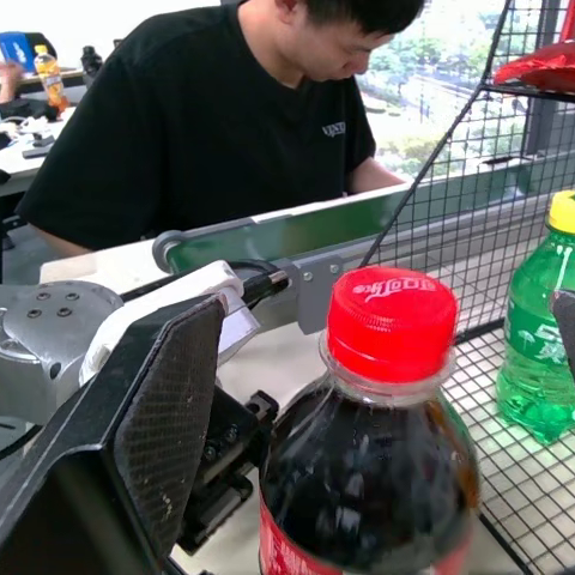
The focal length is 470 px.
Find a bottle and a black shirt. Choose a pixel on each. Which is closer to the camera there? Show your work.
Bottle: at (538, 400), depth ~ 28.9 cm
Black shirt: at (183, 138), depth ~ 65.5 cm
Comparison: 28.9 < 65.5
Answer: bottle
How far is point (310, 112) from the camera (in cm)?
76.8
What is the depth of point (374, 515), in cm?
12.1
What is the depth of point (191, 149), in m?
0.666
